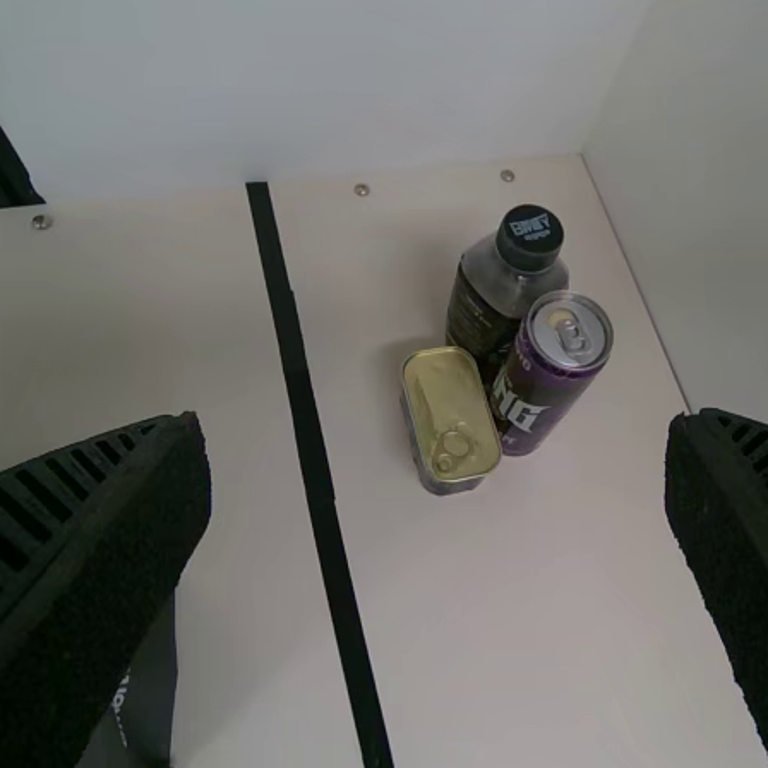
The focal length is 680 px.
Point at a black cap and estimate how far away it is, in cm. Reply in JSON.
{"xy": [528, 237], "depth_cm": 40.9}
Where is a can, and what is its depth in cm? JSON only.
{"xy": [566, 336], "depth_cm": 40.1}
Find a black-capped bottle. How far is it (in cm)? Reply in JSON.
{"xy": [513, 266], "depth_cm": 42.0}
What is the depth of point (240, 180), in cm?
57.9
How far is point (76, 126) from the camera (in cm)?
48.3
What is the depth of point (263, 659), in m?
0.43
